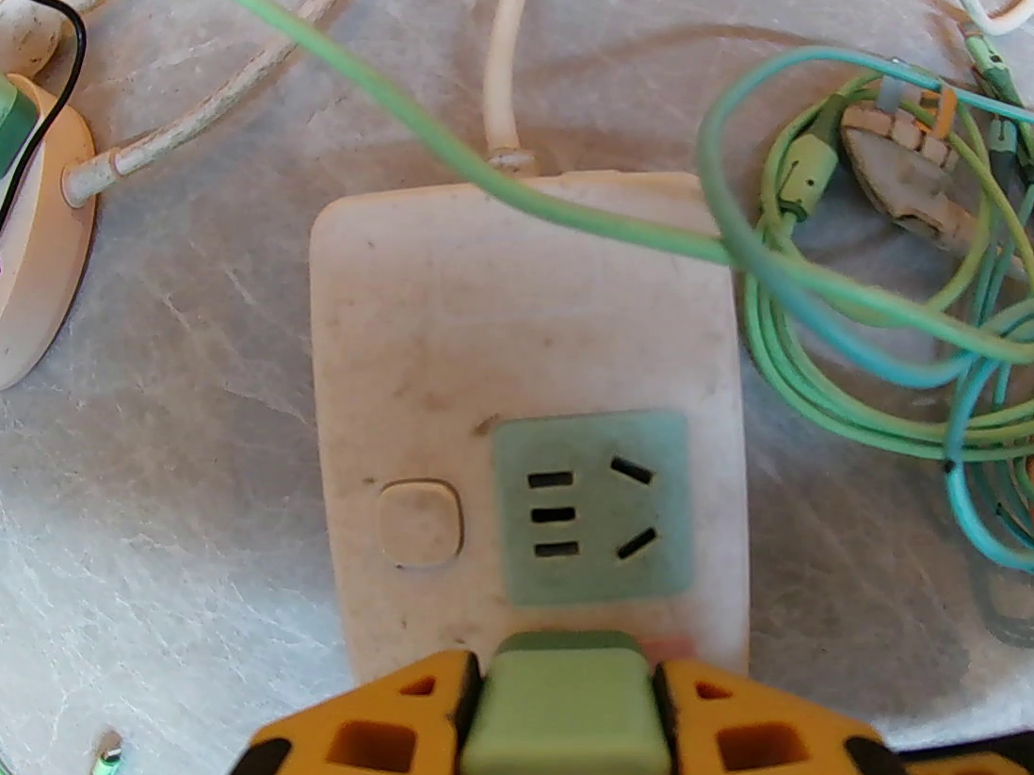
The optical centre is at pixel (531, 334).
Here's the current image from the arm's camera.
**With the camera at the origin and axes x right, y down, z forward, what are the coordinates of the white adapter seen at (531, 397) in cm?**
(-0.3, 0.7, 11.0)

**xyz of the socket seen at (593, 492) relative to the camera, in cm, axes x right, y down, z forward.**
(0.7, 2.4, 10.9)

